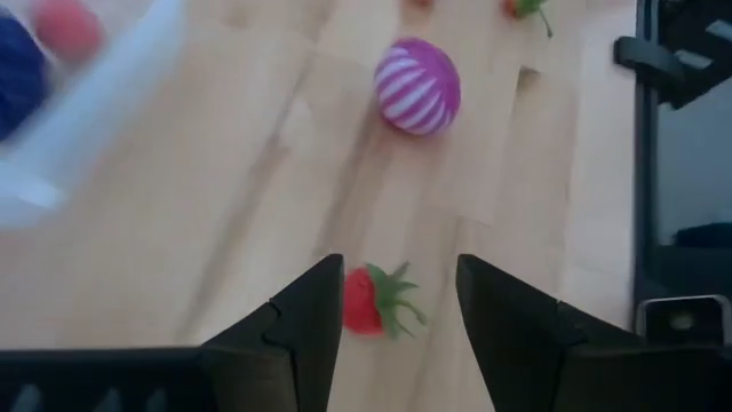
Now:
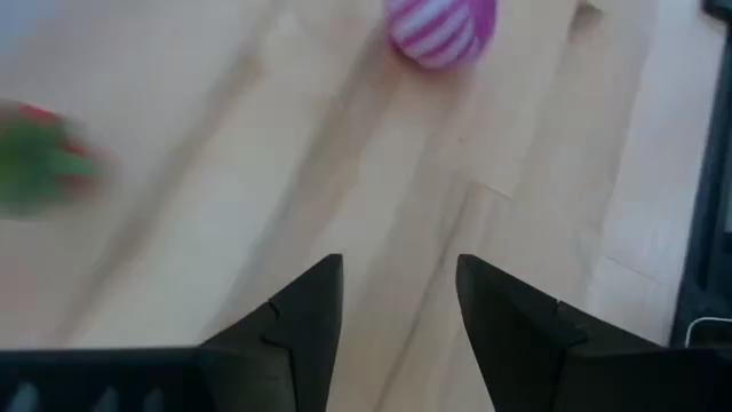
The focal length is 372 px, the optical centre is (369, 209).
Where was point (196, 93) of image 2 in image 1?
[240, 174]
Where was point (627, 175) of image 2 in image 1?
[578, 197]
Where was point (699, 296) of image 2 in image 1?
[646, 284]
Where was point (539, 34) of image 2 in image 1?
[494, 96]
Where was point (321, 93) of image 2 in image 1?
[335, 162]
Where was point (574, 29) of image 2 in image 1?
[521, 88]
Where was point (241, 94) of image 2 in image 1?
[275, 171]
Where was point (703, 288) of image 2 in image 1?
[650, 277]
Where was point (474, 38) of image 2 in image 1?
[446, 112]
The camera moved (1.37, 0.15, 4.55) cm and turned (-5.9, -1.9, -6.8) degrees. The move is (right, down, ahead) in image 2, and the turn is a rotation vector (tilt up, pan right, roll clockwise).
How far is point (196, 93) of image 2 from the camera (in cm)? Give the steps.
Same point in image 1: (240, 174)
Lens distortion: small
Without the rotation = (240, 174) rotated by (5.9, 1.9, 6.8) degrees = (259, 121)
Shift in x = 259 − 196 = 63 px
Pixels from centre = 259 − 369 = -110 px
Depth = (focal length × move right − pixels from centre × move ahead) / shift = (372 × 1.37 − (-110) × 4.55) / 63 = (509.64 − (-500.5)) / 63 = 1010.14 / 63 = 16.0 cm
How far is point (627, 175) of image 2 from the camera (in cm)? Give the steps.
Same point in image 1: (578, 197)
Lens distortion: small
Without the rotation = (578, 197) rotated by (5.9, 1.9, 6.8) degrees = (598, 184)
Shift in x = 598 − 627 = -29 px
Pixels from centre = 598 − 369 = 229 px
Depth = (focal length × move right − pixels from centre × move ahead) / shift = (372 × 1.37 − 229 × 4.55) / (-29) = (509.64 − 1041.95) / (-29) = -532.31 / (-29) = 18.4 cm
